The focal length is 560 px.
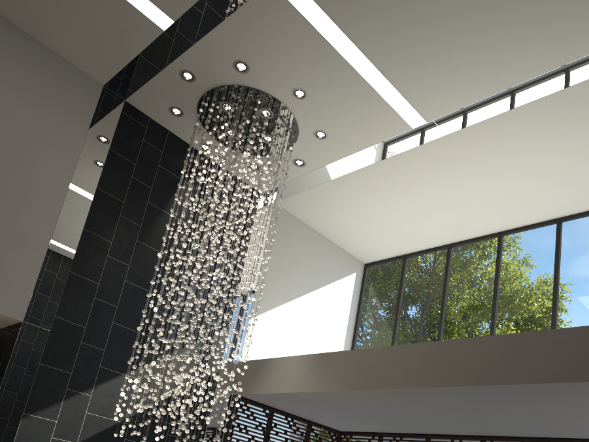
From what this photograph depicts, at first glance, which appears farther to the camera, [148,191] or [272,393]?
[148,191]

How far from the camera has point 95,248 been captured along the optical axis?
6.87 meters

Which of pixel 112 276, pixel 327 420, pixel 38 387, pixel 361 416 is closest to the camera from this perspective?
pixel 38 387

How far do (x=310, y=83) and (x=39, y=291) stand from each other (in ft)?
12.5

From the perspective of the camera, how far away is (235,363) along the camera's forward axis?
6.08m

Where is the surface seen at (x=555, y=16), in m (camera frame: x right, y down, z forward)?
(2.33, -1.77, 5.51)

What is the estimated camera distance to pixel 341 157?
25.8 ft

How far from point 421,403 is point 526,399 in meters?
1.27

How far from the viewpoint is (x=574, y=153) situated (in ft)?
22.7

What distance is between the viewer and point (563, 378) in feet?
15.0

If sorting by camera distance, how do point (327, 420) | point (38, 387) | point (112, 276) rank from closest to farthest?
point (38, 387) < point (112, 276) < point (327, 420)

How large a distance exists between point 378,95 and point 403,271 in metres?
3.76

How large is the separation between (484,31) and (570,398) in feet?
11.6

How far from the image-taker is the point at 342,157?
310 inches

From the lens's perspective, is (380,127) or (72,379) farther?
(380,127)

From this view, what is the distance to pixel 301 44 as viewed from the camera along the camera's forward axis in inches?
251

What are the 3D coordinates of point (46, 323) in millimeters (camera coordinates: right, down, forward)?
(-2748, 1125, 6218)

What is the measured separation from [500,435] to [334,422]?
246 cm

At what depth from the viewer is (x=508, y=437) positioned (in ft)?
22.4

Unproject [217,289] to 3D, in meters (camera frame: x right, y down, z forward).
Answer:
(-0.82, 0.72, 6.02)

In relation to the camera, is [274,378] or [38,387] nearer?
[38,387]

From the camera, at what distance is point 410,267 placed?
9.63 m

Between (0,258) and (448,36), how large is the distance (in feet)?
16.6
